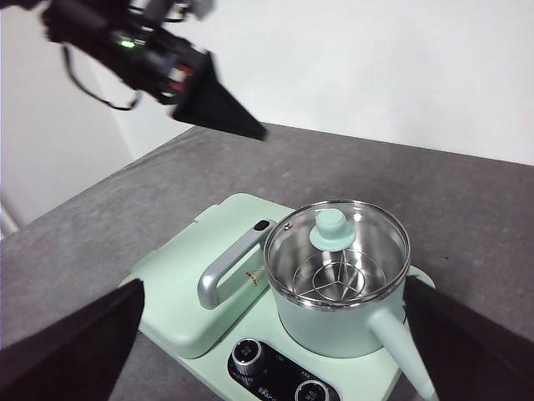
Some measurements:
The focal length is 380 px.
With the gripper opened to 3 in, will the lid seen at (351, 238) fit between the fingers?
no

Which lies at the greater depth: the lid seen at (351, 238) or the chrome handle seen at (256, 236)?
the chrome handle

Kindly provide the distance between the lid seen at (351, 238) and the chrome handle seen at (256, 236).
5.3 in

